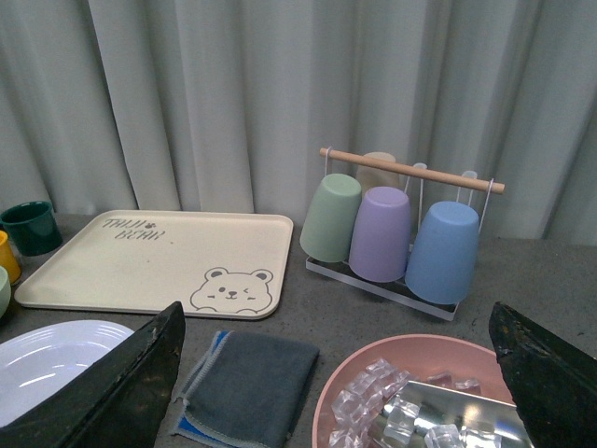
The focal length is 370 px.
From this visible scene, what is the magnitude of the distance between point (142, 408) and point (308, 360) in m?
0.350

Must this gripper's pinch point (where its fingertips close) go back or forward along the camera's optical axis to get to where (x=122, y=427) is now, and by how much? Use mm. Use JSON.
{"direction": "back", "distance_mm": 28}

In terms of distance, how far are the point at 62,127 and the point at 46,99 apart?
50 millimetres

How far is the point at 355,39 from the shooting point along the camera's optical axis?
57.1 centimetres

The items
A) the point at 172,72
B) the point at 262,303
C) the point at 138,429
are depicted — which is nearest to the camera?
the point at 138,429

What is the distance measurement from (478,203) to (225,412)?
1.302 ft

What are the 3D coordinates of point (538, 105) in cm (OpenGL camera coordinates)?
(38.5, 19.9, -59.1)

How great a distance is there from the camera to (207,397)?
378 mm

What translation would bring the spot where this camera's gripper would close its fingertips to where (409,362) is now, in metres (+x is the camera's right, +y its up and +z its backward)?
(0.095, -0.102, -0.242)

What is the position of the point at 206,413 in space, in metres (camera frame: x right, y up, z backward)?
(-0.091, -0.183, -0.364)

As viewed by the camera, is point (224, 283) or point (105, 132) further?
point (105, 132)

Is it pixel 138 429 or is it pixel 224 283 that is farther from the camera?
pixel 224 283

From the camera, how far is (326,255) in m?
0.514

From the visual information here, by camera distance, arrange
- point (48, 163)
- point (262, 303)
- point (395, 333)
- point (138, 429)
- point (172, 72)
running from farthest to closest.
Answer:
point (48, 163), point (172, 72), point (262, 303), point (395, 333), point (138, 429)

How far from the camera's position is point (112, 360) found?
2.98 inches

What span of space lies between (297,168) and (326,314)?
0.900ft

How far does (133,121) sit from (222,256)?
0.270 metres

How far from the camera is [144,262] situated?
0.606m

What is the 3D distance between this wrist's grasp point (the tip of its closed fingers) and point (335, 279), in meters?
0.478

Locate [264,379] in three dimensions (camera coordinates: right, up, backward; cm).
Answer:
(-3.6, -16.0, -39.3)

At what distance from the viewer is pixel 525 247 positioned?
652mm

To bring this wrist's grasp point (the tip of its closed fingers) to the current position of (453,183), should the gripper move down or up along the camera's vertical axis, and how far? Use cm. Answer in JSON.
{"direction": "up", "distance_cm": 8.1}

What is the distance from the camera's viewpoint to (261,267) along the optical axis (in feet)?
1.945

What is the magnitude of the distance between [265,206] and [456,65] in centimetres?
40.8

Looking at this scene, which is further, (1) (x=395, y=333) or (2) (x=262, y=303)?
(2) (x=262, y=303)

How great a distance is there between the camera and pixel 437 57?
0.574 m

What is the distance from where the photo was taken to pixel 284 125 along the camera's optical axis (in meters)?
0.627
